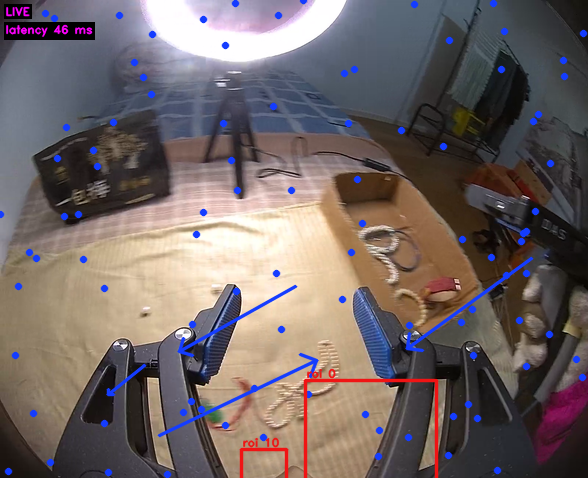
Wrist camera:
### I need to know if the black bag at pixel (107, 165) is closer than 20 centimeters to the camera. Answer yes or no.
No.

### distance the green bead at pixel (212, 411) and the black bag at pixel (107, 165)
The distance is about 35.3 centimeters.

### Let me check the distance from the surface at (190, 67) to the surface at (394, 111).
Somewhere around 180.5 centimeters.

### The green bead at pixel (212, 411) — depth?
Depth: 16.6 centimeters.

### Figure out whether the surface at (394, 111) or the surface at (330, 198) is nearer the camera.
The surface at (330, 198) is nearer.

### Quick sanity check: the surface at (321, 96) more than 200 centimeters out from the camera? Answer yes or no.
No.

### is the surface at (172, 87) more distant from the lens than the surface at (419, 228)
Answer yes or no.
Yes.

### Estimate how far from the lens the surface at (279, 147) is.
48.9 centimeters.

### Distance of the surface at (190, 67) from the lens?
Around 72.7 centimeters.

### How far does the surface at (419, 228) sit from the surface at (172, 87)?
Somewhere around 106.4 centimeters.

